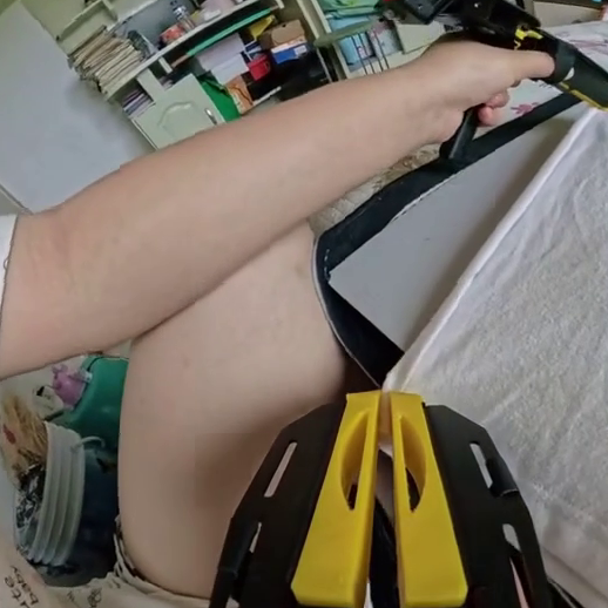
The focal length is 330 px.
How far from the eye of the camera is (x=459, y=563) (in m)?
0.046

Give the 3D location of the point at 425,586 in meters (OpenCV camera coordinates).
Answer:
(0.021, 0.052, 0.044)

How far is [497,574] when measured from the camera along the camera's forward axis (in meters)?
0.042

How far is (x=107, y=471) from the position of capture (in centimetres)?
71.4

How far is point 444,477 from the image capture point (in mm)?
70

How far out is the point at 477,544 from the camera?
0.163ft

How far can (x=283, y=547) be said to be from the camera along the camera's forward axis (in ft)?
0.193

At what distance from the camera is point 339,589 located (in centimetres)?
4.7

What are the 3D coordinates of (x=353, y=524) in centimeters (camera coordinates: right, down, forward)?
(1.0, 4.8, 6.3)

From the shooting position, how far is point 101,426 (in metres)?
0.919

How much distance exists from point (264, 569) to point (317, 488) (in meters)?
0.025

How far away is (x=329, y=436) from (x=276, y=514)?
0.102 ft

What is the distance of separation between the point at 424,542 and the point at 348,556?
0.017 m

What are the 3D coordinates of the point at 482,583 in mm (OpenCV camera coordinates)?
(32, 52, 41)

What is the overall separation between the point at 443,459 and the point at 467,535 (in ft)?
0.082

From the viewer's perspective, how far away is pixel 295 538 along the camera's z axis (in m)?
0.061
